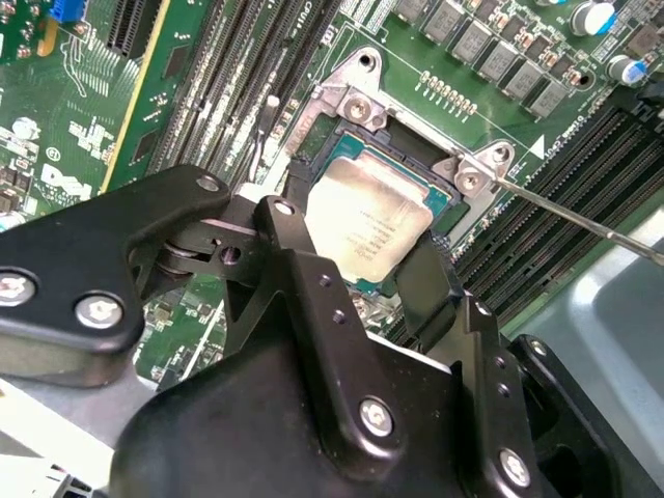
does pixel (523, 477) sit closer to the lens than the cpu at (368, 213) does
yes
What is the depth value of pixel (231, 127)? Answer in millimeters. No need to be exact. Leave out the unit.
142
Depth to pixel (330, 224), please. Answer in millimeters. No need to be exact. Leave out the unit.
151
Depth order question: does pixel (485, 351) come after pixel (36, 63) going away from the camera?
no
